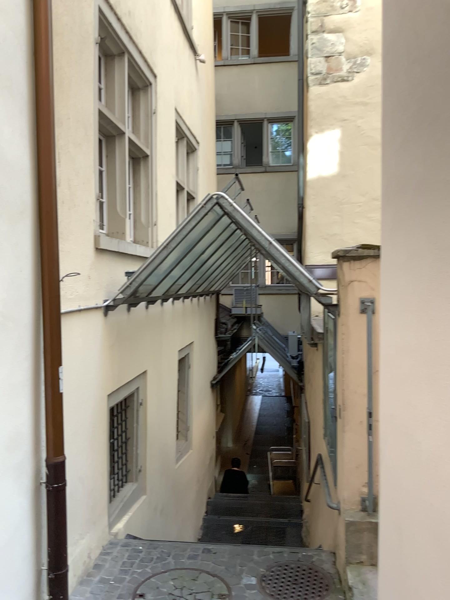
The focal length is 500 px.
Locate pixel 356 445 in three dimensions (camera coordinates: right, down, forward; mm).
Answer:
(898, 1013, 3434)

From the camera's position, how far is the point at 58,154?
308cm

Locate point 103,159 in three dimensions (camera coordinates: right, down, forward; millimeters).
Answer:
(-1000, -1131, 4059)

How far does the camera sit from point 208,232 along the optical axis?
440cm

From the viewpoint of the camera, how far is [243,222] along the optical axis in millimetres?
3818

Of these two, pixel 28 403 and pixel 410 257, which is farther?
pixel 28 403

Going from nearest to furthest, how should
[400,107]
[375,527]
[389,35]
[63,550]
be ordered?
[400,107] < [389,35] < [63,550] < [375,527]

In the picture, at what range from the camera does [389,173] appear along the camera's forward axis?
1843mm

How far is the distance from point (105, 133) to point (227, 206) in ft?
4.09

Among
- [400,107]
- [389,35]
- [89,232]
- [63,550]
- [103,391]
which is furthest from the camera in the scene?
[103,391]

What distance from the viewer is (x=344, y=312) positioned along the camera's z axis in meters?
3.40

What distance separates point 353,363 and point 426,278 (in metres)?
2.10

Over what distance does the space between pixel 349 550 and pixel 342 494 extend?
1.23 feet

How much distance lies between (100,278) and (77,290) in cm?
45

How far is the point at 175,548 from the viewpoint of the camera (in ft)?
12.8

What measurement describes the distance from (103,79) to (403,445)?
376 cm

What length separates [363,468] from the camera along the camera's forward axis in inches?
135

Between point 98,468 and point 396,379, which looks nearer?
point 396,379

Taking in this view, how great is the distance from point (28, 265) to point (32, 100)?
0.83m

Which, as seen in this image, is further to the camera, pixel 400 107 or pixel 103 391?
pixel 103 391

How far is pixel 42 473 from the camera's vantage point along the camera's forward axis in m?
2.69

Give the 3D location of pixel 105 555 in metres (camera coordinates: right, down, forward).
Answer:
(-0.91, 1.95, 3.78)

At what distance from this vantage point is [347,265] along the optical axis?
11.2 feet
